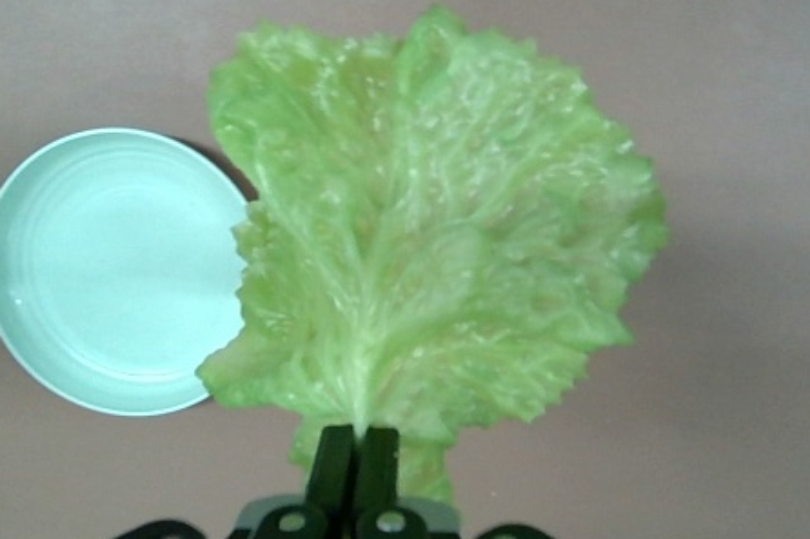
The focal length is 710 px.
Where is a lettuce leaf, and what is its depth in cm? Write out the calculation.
Position in the image: (451, 229)
Edge pixels: (238, 245), (650, 261)
Span in pixels = √((650 - 238)² + (261 - 245)²) = 412 px
Physical span ≈ 9.5 cm
Distance = focal length · physical span / span in pixels = 710 · 9.5 / 412 = 16.4 cm
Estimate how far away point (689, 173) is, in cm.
47.1
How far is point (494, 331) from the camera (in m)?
0.161
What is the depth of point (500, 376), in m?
0.164
